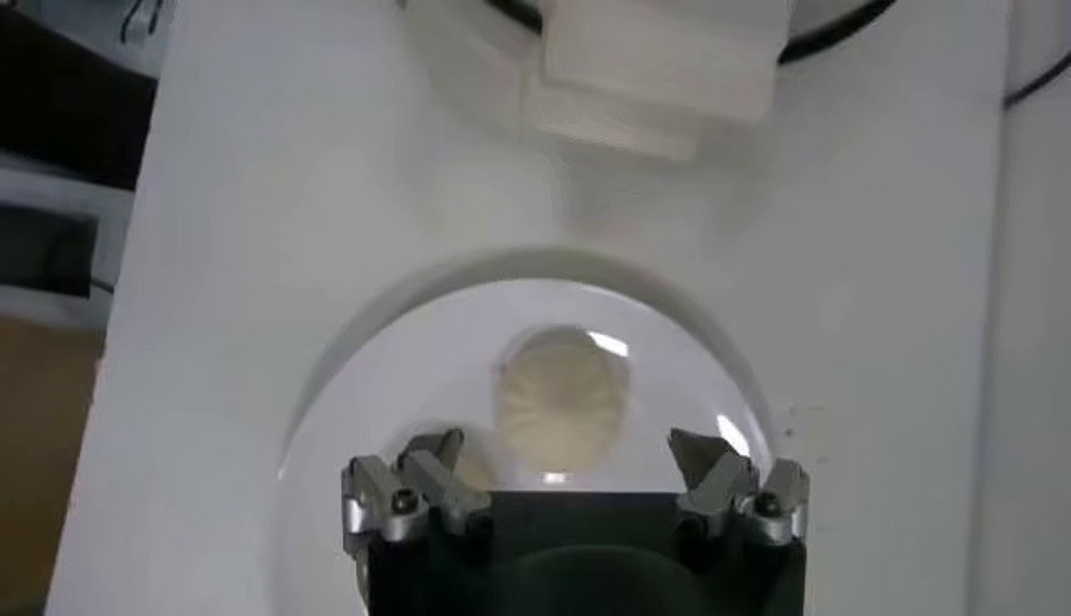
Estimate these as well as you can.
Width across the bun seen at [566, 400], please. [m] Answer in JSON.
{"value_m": 0.082}
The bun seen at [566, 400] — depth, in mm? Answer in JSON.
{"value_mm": 335}
